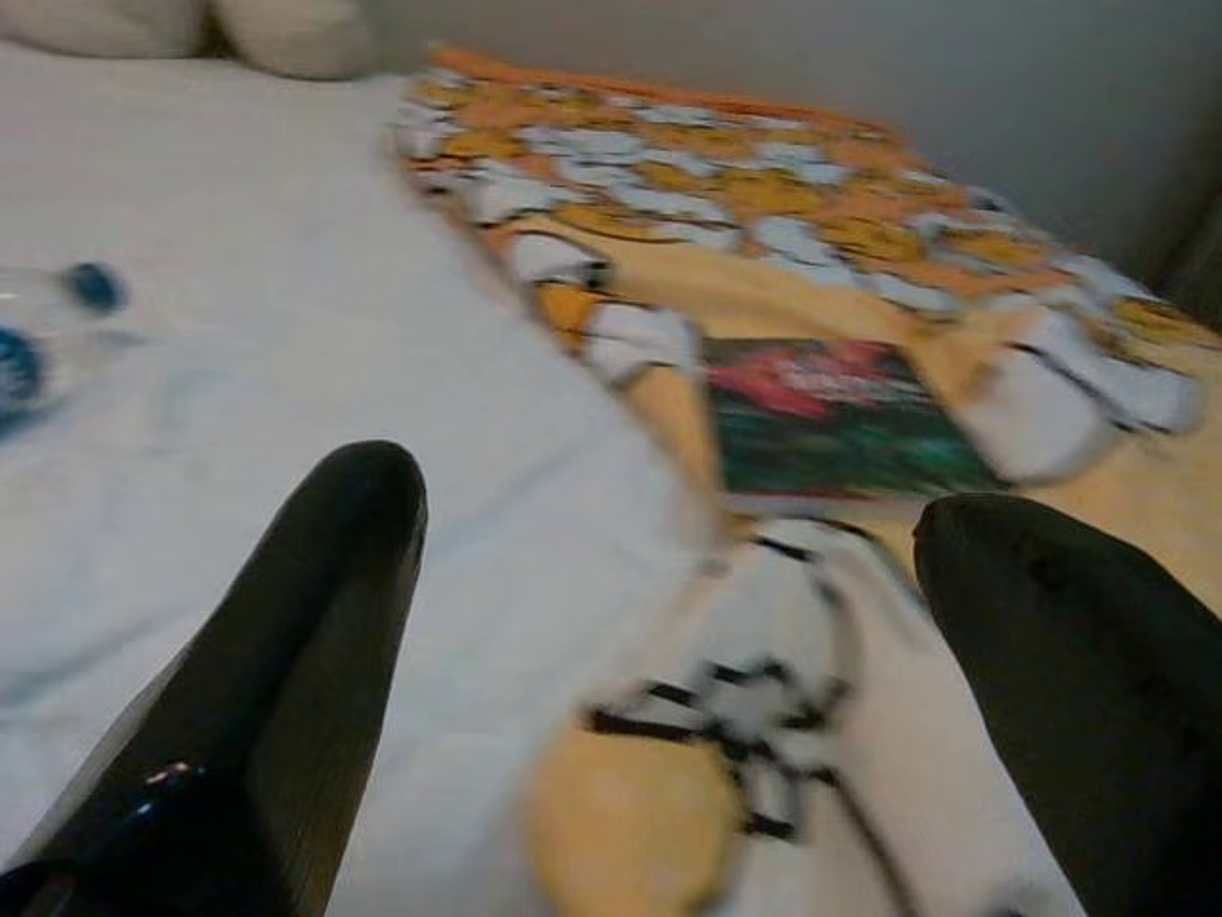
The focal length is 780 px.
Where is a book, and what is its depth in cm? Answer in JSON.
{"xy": [833, 413], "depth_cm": 42.6}
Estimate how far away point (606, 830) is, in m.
0.252
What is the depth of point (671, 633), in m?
0.307
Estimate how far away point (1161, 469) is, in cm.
37.3
